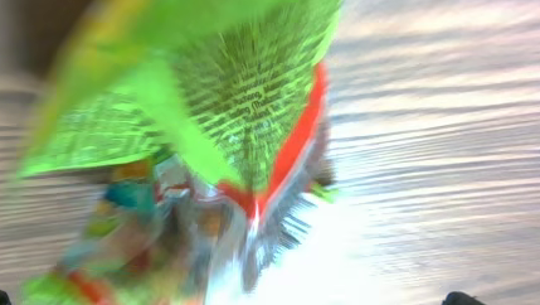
From where the picture was taken, the surface at (404, 183) is about 20.4 centimeters away.
Comparing the surface at (539, 62) and the surface at (120, 53), the more distant object is the surface at (539, 62).
Along the camera's viewing axis, the surface at (517, 105) is 18.9 centimeters out.
Along the camera's viewing axis, the surface at (293, 231) is 21.2 centimeters out.
The surface at (502, 222) sits 22.8 centimeters from the camera.
The surface at (83, 61) lies at roughly 11.0 centimeters from the camera.
Straight-line distance, the surface at (539, 62) to the surface at (404, 183): 7.2 centimeters.
Straight-line distance, the surface at (293, 231) to the surface at (517, 105): 11.4 centimeters.
